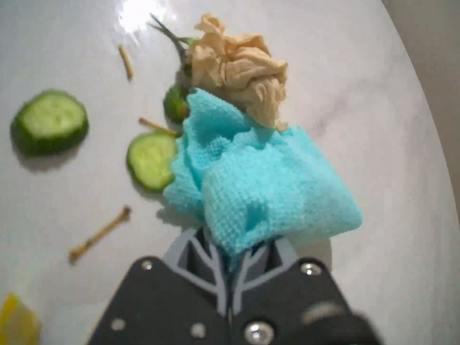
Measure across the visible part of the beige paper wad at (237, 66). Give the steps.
True size ≈ 5.6 cm
Opposite edges: (192, 41), (285, 94)
Size in the image = sqrt((285 - 192)^2 + (94 - 41)^2) = 107 px
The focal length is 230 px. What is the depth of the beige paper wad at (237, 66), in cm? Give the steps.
Depth = focal length * true size / size in the image = 230 * 5.6 / 107 = 12.0 cm
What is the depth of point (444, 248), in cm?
33.0
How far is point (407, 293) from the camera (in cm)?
21.3
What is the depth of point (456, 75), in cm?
55.9
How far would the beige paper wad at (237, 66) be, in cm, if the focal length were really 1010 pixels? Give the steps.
Depth = focal length * true size / size in the image = 1010 * 5.6 / 107 = 52.9 cm
